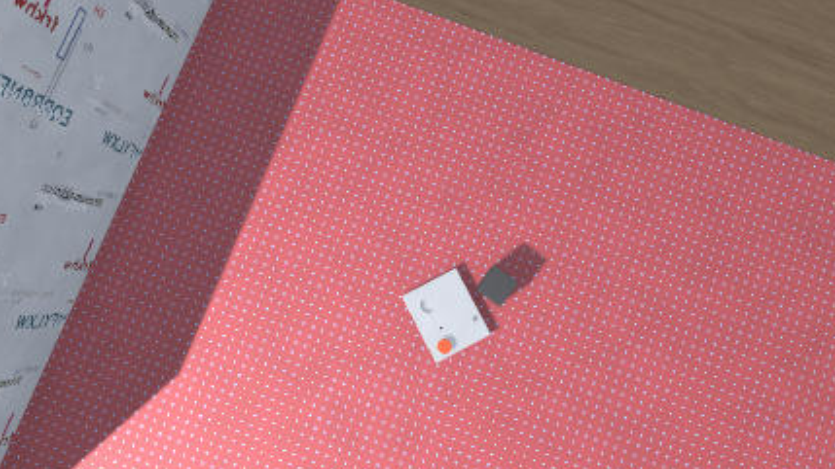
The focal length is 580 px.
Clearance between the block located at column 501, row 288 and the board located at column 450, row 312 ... 1.3 centimetres
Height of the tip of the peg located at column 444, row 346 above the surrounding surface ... 0.8 centimetres
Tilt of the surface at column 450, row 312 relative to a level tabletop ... 0°
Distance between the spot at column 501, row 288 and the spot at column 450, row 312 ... 9.4 centimetres
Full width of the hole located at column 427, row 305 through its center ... 2.5 centimetres
